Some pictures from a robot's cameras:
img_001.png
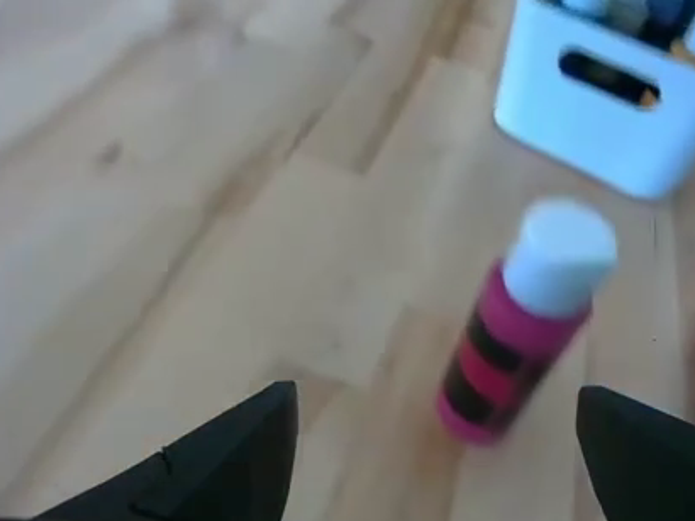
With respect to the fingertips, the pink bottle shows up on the right side of the frame.
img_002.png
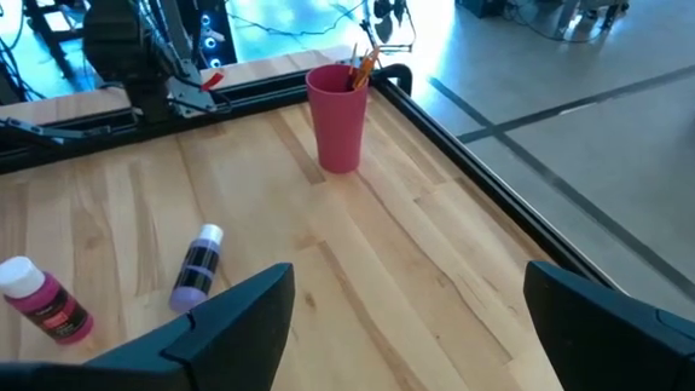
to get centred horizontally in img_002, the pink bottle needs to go right.
